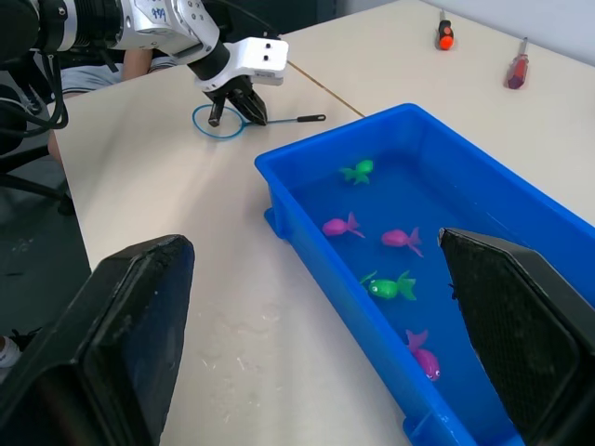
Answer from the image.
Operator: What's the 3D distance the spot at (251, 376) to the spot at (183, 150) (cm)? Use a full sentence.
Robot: Taking depth into account, the spot at (251, 376) and the spot at (183, 150) are 32.4 cm apart.
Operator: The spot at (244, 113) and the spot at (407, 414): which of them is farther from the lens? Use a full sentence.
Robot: Between the spot at (244, 113) and the spot at (407, 414), the greater distance from the camera belongs to the spot at (244, 113).
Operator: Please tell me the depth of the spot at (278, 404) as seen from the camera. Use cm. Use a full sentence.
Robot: From the viewpoint of this photo, the spot at (278, 404) is 27.9 cm away.
